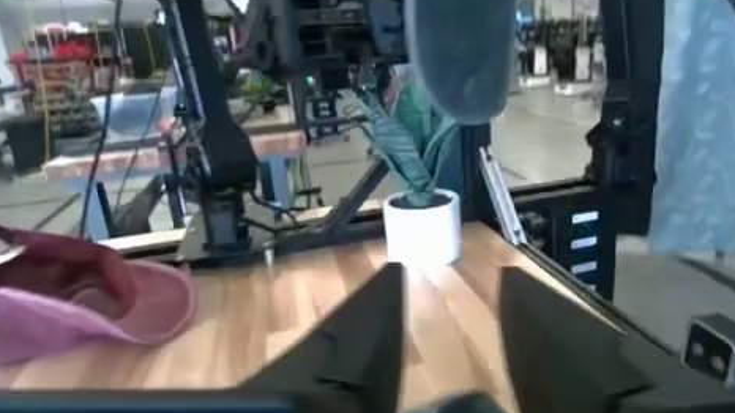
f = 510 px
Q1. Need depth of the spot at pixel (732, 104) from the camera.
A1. 2.05 m, roughly.

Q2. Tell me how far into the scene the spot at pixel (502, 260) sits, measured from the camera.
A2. It's about 0.64 m away.

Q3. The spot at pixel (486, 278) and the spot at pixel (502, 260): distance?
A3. Just about 0.06 m.

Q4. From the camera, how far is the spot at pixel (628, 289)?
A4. 2.14 m, roughly.

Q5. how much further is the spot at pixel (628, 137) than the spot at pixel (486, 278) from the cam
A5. Looks like 0.17 m.

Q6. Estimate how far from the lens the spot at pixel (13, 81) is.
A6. 3.92 m.

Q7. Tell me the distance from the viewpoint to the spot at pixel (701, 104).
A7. Somewhere near 2.14 m.

